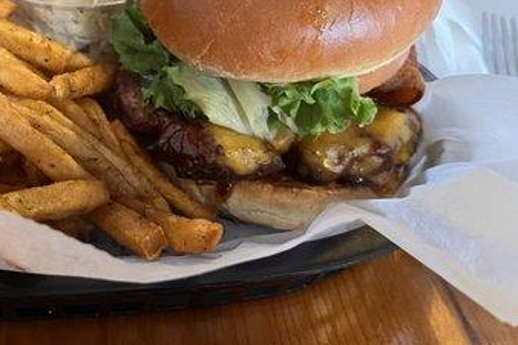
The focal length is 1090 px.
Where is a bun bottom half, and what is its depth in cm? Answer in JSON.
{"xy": [282, 200], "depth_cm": 43.3}
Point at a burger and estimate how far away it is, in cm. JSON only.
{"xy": [281, 42], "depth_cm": 41.5}
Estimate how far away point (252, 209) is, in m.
0.438
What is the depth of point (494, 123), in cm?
44.5
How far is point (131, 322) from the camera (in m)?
0.407
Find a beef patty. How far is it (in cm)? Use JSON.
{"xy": [275, 154], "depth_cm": 43.8}
